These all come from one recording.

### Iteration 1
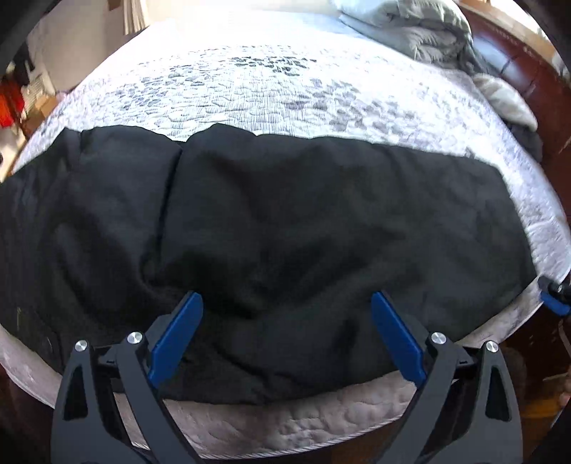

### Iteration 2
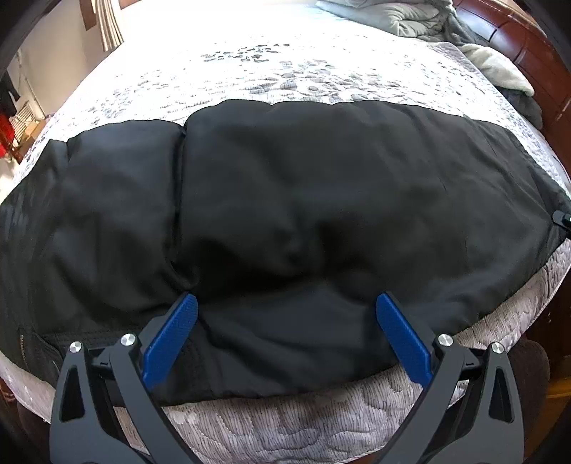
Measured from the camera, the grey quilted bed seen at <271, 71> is 24.6 cm away.
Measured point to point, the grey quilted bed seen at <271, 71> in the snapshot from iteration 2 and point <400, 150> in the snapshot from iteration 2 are 23.8 cm apart.
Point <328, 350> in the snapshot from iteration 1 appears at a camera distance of 11.3 cm.
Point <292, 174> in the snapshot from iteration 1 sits 14.9 cm from the camera.
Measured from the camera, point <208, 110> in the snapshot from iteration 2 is 12.9 cm away.
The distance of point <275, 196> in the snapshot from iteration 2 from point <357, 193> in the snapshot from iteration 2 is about 4.2 cm.
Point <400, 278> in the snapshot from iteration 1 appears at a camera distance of 13.4 cm.
